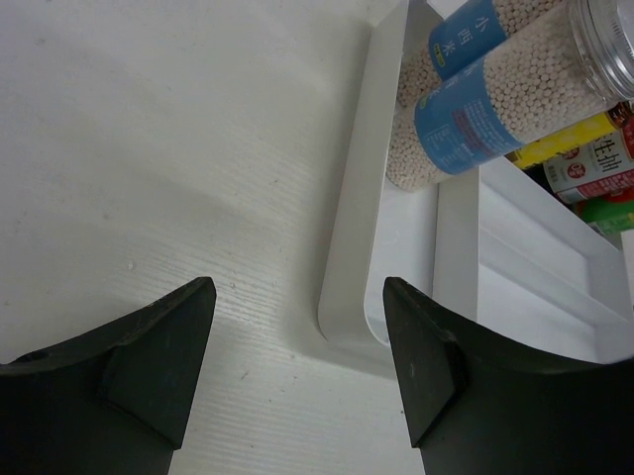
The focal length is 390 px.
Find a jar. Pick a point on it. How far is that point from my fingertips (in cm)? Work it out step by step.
Where the fingertips would meet: pixel (297, 286), depth: about 14.9 cm
Jar: pixel (565, 69), depth: about 18.2 cm
Ahead = object depth - fingertip depth = 18.2 - 14.9 = 3.3 cm
Right of the fingertips: about 12.6 cm
Down from the fingertips: about -9.9 cm
Distance = sqrt(ahead^2 + right^2 + down^2) = sqrt(3.3^2 + 12.6^2 + (-9.9)^2) = 16.4 cm
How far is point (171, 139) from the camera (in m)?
0.20
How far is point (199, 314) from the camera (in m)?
0.13
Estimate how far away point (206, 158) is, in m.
0.21
